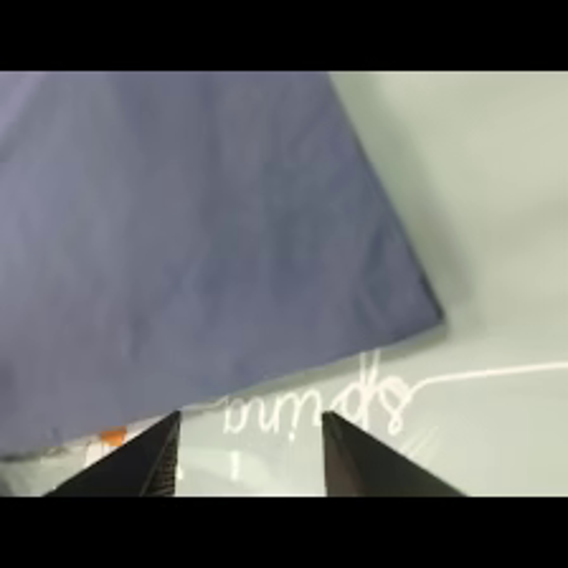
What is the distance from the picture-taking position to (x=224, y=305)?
0.255m

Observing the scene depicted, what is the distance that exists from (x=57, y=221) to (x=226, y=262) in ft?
0.402

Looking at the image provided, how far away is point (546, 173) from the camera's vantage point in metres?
0.159

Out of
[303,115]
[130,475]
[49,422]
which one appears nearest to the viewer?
[130,475]

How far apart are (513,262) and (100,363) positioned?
0.766 ft

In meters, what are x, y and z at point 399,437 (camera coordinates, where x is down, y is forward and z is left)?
(0.046, 0.218, -0.057)

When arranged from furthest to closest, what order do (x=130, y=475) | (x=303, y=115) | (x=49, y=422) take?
(x=49, y=422)
(x=303, y=115)
(x=130, y=475)

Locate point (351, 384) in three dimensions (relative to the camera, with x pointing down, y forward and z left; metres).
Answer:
(0.027, 0.225, -0.041)

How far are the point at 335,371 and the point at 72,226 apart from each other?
16.7 cm

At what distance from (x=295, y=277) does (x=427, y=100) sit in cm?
8.0

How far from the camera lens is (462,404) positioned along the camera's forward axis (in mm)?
197

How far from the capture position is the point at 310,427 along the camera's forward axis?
9.67 inches

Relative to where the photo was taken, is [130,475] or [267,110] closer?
[130,475]

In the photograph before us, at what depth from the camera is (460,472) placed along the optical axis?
206 mm

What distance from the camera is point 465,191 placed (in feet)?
0.572

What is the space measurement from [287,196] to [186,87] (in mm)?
62

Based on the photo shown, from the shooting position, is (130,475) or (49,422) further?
(49,422)

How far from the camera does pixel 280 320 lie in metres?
0.237

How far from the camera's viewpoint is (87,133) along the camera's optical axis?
10.95 inches

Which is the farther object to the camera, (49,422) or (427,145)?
(49,422)

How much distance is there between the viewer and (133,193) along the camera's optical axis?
271mm

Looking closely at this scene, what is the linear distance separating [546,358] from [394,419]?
6.0 centimetres

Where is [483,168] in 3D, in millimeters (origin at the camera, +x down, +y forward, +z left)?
(-43, 169, -69)
